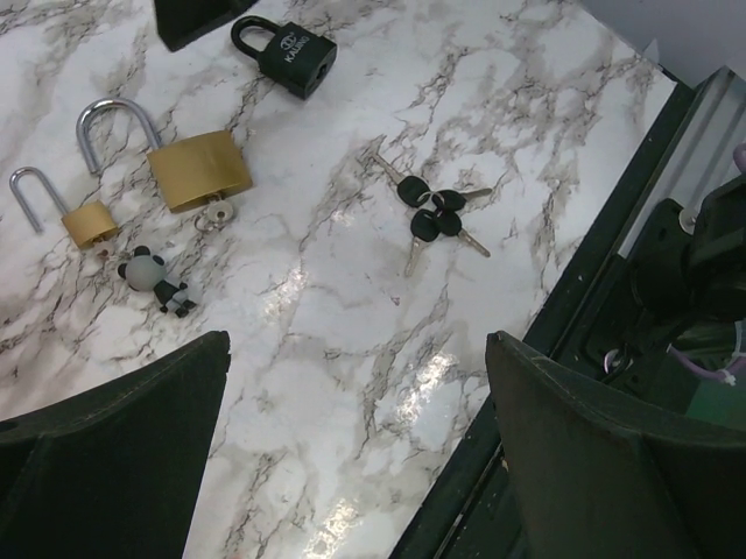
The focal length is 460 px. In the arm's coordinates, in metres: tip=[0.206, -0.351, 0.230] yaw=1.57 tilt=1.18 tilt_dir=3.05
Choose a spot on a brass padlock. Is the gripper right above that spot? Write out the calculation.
Brass padlock: at (198, 169)
Going straight down, the gripper lands at: (308, 390)
Offset right in the picture ~ -0.093 m
Offset up in the picture ~ 0.163 m
Picture right, in the arm's axes = (cos(yaw), sin(yaw)) = (cos(1.57), sin(1.57)) = (0.001, 1.000)
Picture up, in the arm's axes = (-sin(yaw), cos(yaw)) = (-1.000, 0.001)
Move = offset right * picture right + offset up * picture up = -0.093 * (0.001, 1.000) + 0.163 * (-1.000, 0.001) = (-0.163, -0.093) m
Target = tip + move = (0.206, -0.351) + (-0.163, -0.093) = (0.043, -0.444) m
Distance to move = sqrt((-0.163)**2 + (-0.093)**2) = 0.188 m
Lined up (within 0.02 m)? 0.188 >= 0.02, so no
